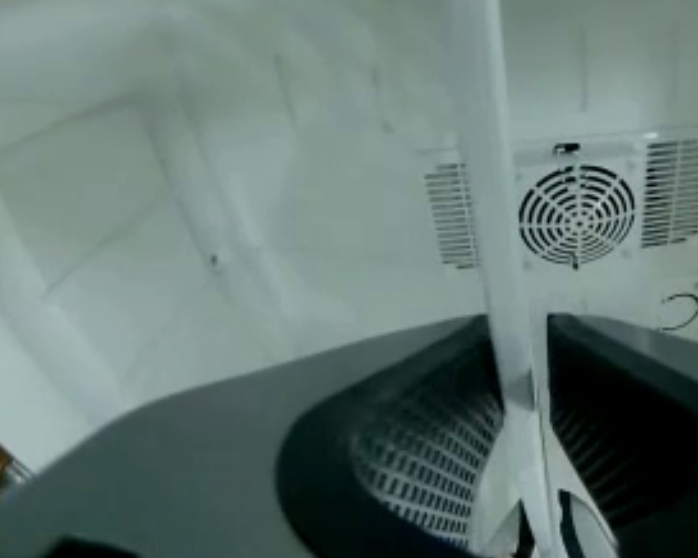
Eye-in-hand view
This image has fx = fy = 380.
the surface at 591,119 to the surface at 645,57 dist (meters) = 0.05
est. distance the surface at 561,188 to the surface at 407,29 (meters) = 0.14
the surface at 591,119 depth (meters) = 0.18
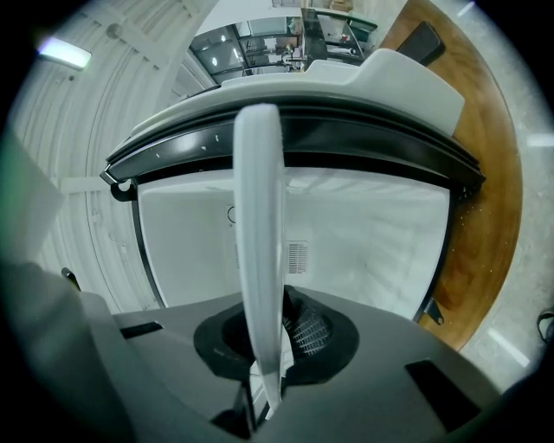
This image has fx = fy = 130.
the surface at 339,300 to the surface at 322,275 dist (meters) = 0.30
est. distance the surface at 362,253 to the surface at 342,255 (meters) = 0.05
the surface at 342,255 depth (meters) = 0.33
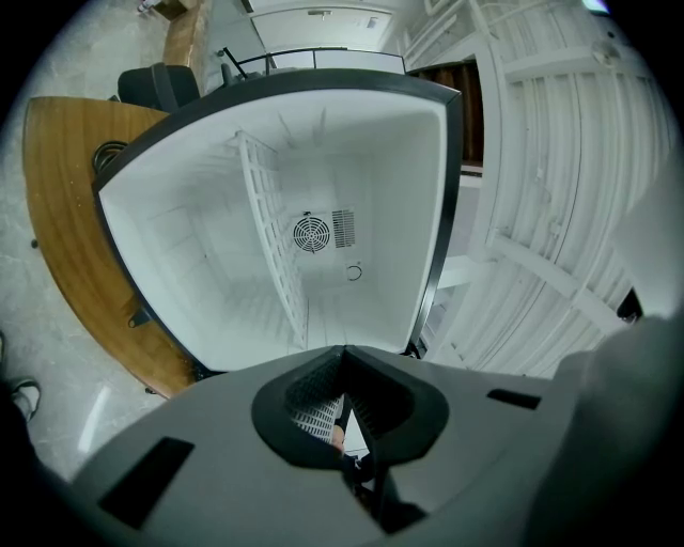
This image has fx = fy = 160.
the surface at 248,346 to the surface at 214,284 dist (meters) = 0.17
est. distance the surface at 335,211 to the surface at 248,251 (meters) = 0.23
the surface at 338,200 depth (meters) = 0.32
